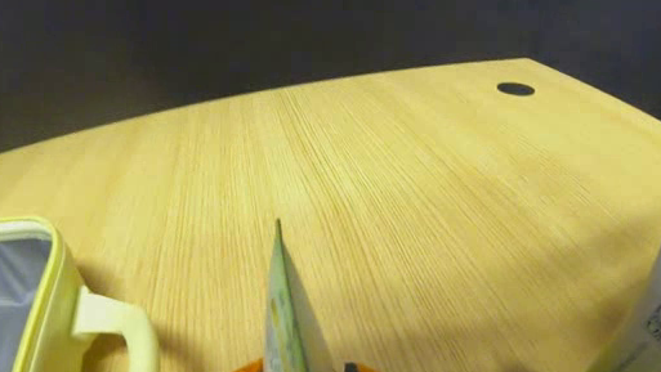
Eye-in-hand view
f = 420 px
Distance of the spot at [110, 10] from the lens (inches)? No need to be exact. Just the number.
=> 18
depth check: the spot at [349, 335] beyond the spot at [92, 1]?
=> nope
Find the distance between the spot at [85, 79] and the camera. Use inches. No need to be exact. Just the number.
=> 20
distance the spot at [85, 79] and the spot at [144, 17]
Use inches. No need to be exact. Just the number.
=> 6
Taking depth into account, what's the distance between the spot at [161, 92] and the spot at [110, 10] (inches)? No need to be exact. Just the number.
=> 6
What is the depth value of the spot at [144, 17] (inches)? No need to be exact. Just the number.
=> 19
